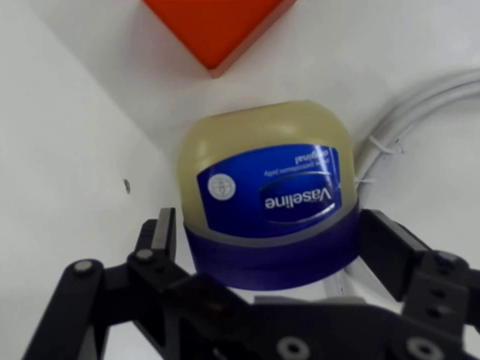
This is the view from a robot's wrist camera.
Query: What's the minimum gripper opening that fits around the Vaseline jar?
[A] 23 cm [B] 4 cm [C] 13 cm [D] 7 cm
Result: [D]
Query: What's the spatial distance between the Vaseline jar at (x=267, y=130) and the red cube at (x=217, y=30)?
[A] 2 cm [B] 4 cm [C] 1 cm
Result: [B]
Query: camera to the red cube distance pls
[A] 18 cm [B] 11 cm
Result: [B]
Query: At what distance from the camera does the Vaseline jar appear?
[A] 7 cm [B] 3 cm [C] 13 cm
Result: [C]
